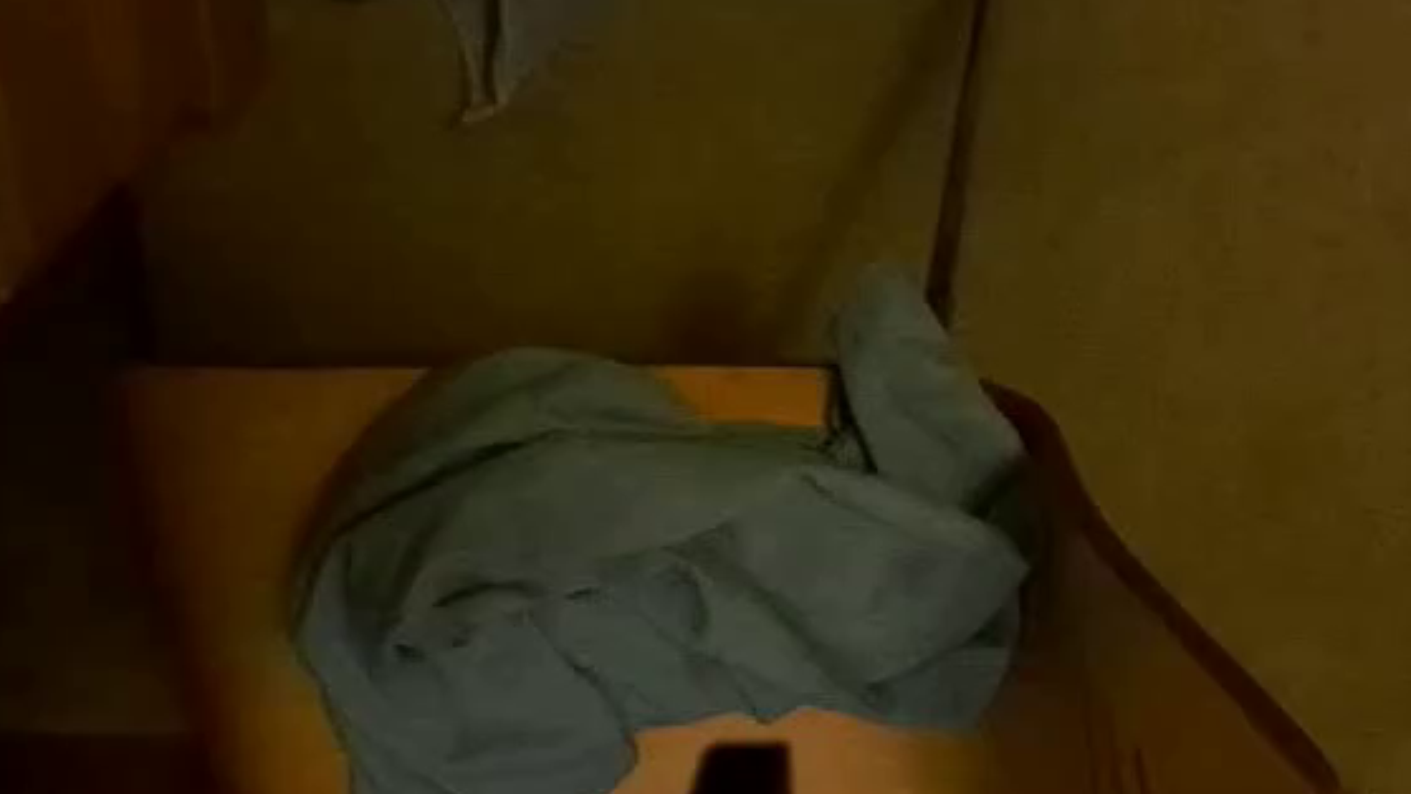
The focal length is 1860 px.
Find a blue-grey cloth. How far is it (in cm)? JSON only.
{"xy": [595, 570], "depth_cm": 81.0}
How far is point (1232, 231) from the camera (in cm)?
121.6
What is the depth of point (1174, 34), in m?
1.146
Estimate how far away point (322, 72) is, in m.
1.148
